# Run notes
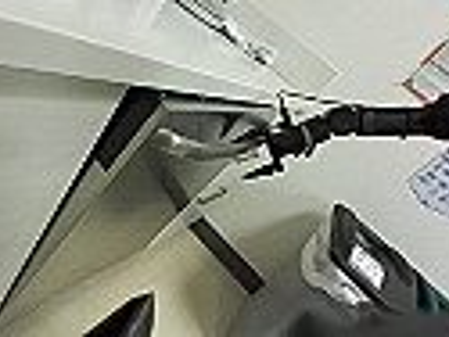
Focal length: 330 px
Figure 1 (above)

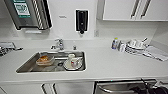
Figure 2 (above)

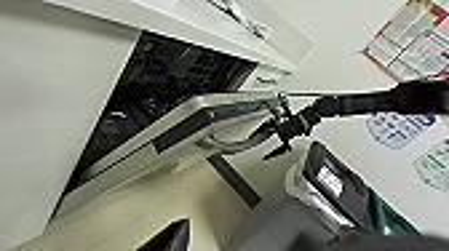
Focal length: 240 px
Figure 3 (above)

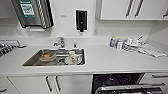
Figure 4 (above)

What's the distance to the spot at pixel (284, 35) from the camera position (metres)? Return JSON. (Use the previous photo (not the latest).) {"answer_m": 1.44}
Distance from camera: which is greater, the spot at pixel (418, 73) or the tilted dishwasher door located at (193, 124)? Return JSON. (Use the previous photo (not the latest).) {"answer": "spot at pixel (418, 73)"}
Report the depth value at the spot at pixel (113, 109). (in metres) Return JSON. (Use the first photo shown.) {"answer_m": 0.42}
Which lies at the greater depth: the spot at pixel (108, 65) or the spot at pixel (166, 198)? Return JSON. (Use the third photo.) {"answer": "spot at pixel (166, 198)"}
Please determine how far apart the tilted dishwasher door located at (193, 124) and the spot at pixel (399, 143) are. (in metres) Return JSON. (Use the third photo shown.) {"answer_m": 1.25}
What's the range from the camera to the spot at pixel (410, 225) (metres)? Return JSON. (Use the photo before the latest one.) {"answer_m": 1.22}
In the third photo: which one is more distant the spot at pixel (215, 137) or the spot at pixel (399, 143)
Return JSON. {"answer": "spot at pixel (399, 143)"}
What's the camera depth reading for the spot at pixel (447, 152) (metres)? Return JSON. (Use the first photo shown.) {"answer_m": 1.29}
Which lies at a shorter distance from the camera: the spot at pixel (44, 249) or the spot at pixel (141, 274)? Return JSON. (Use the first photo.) {"answer": "spot at pixel (44, 249)"}
